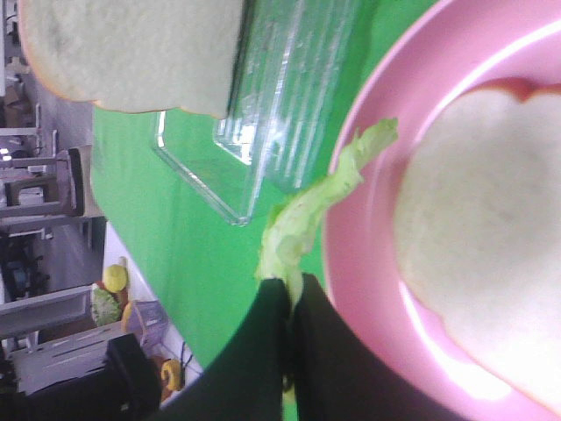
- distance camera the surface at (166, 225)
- Its depth is about 17.6 in.
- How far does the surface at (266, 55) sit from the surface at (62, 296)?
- They're about 53.3 in apart.
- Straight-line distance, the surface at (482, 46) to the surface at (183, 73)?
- roughly 7.5 in
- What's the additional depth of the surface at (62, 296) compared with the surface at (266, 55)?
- About 43.3 in.
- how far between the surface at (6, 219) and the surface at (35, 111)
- ~57.5 in
